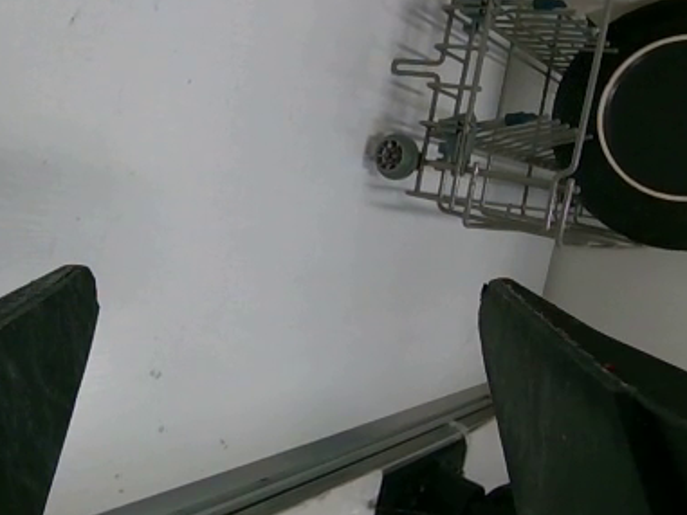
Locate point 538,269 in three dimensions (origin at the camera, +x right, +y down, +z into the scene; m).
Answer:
(0.263, 0.014, 0.975)

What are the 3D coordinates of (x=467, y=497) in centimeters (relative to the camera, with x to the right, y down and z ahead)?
(12.7, 24.7, 75.4)

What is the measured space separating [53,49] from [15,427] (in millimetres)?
254

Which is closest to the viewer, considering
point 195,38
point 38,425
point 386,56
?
point 38,425

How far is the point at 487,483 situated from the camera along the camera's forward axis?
99.1 centimetres

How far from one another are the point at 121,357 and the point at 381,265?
0.28m

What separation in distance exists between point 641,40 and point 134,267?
47.0 cm

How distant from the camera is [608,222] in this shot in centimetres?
63.7

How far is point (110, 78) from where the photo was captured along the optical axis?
347 millimetres

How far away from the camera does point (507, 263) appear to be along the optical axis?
87.1 cm

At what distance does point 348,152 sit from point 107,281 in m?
0.23

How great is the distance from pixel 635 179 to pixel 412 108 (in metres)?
0.20

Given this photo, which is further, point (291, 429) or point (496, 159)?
point (496, 159)

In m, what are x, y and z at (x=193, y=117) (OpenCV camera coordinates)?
(-0.086, -0.080, 0.399)

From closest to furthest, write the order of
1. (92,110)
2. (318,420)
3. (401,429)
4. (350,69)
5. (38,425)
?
1. (38,425)
2. (92,110)
3. (350,69)
4. (318,420)
5. (401,429)

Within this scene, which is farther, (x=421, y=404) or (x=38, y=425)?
(x=421, y=404)

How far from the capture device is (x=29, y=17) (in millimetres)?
303

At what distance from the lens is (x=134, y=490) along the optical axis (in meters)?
0.44

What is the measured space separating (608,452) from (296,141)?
1.350ft

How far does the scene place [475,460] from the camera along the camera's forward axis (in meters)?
0.93

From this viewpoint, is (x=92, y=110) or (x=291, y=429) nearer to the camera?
(x=92, y=110)

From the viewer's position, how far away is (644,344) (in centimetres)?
95.6

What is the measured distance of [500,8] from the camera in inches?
19.88
